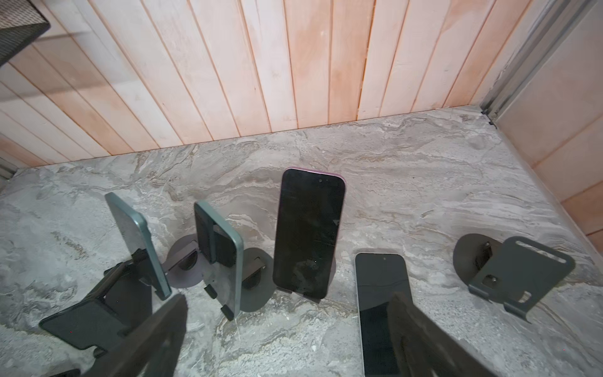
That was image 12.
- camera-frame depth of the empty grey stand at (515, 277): 24.0 cm
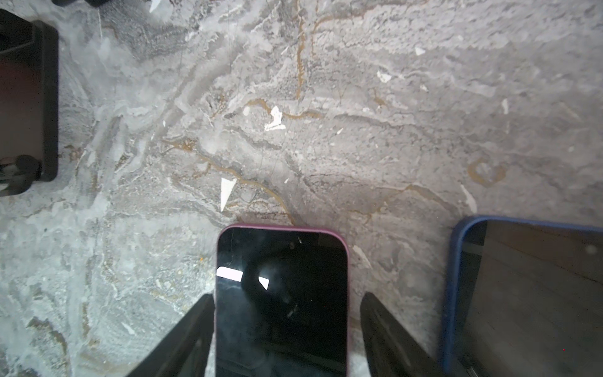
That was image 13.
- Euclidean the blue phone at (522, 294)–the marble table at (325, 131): 10.6 cm
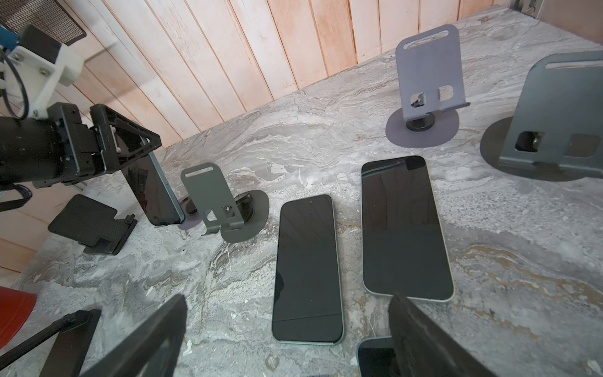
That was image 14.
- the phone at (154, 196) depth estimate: 30.6 cm
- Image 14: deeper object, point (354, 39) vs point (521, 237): point (354, 39)
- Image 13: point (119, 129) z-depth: 14.8 cm
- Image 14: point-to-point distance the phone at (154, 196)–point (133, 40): 35.0 cm
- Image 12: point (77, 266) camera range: 38.1 cm
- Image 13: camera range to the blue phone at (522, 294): 8.6 cm
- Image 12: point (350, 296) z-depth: 29.8 cm
